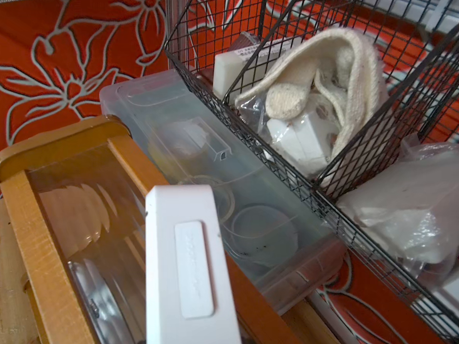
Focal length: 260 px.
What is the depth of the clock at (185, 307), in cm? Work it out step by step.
Physical span ≈ 3.0 cm
Edges: (146, 309), (233, 306)
Span in the image = √((233 - 146)² + (309 - 306)²) = 87 px
Distance = focal length · physical span / span in the image = 260 · 3.0 / 87 = 9.0 cm
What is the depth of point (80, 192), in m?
0.20
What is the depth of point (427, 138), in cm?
24.4
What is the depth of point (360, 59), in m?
0.15
